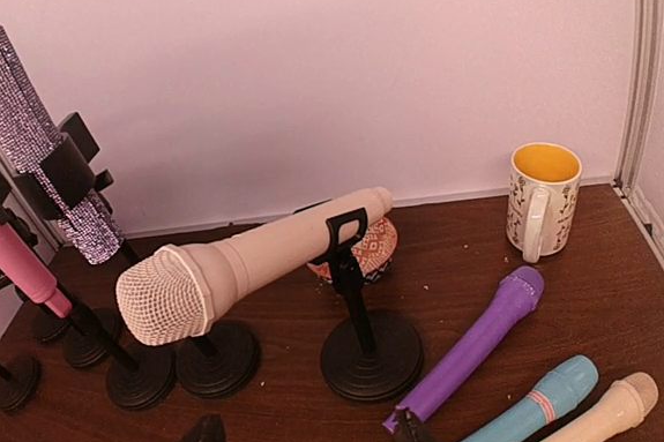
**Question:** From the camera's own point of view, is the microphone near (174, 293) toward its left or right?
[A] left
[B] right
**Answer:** [A]

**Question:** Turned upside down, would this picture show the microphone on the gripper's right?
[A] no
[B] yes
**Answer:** [B]

